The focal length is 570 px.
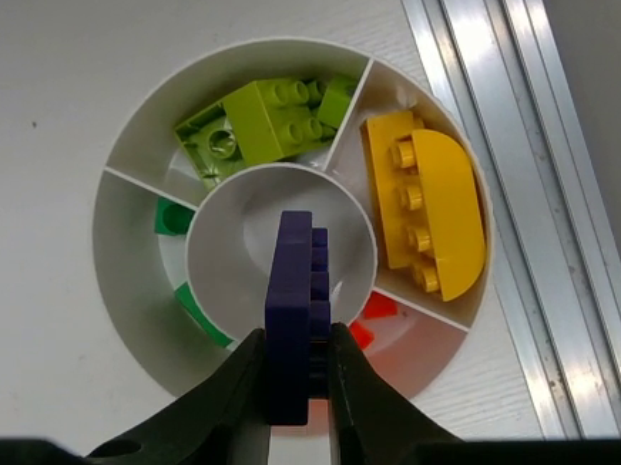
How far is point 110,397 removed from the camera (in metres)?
0.32

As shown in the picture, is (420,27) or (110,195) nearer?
(110,195)

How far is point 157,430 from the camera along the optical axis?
8.1 centimetres

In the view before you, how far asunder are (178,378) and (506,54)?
229 mm

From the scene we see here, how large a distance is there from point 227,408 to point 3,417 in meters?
0.30

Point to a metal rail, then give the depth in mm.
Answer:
(503, 105), 299 mm

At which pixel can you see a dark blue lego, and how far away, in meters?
(291, 276), 0.145 meters

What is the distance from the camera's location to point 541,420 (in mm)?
309

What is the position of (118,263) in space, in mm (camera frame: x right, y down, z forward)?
(-77, 13, 226)

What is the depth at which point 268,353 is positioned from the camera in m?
0.13

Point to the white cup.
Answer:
[275, 189]

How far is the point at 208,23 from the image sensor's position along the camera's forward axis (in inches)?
11.47

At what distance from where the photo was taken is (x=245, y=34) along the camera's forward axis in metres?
0.29

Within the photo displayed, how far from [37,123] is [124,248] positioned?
11.7 centimetres

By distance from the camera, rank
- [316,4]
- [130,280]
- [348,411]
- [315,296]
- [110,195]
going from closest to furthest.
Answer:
[348,411] → [315,296] → [110,195] → [130,280] → [316,4]

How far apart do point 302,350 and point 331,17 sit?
20.6cm

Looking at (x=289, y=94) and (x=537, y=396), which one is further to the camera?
(x=537, y=396)

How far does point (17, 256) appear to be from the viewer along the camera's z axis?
1.023 feet

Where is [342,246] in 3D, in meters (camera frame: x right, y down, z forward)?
(0.011, 0.005, 0.202)

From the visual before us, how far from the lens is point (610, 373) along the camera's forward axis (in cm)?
31.3

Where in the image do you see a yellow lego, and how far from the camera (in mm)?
(432, 196), 203 mm
